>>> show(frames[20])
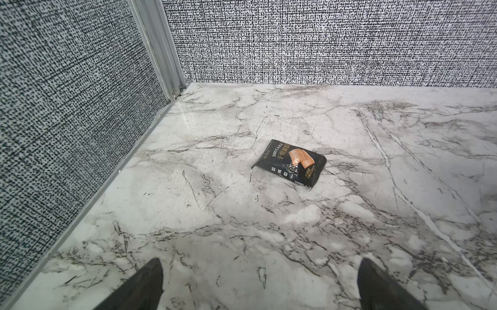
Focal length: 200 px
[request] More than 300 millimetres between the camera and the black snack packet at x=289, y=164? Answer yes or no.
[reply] No
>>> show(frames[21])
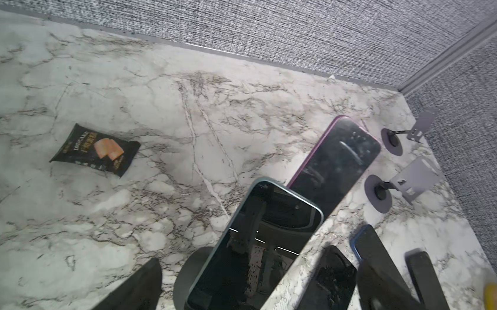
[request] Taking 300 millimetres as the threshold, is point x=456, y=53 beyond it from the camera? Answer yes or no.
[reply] Yes
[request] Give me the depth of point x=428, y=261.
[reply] 411 millimetres
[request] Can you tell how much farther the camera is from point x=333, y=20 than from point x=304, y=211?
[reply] 289 millimetres
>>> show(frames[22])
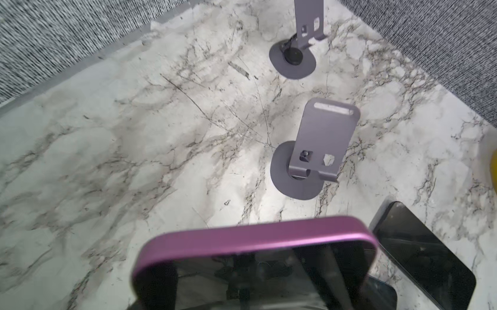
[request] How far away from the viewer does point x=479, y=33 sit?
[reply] 349 millimetres
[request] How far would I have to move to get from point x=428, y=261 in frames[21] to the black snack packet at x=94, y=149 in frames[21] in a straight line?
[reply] 641 millimetres
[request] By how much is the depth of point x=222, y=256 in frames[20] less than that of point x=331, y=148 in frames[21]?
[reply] 43 millimetres
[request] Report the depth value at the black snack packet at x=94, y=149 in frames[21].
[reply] 252 millimetres
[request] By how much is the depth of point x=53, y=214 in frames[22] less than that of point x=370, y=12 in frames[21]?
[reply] 227 millimetres
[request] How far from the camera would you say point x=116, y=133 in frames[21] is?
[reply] 288 millimetres
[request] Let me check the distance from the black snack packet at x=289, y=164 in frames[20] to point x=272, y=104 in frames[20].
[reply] 153 millimetres
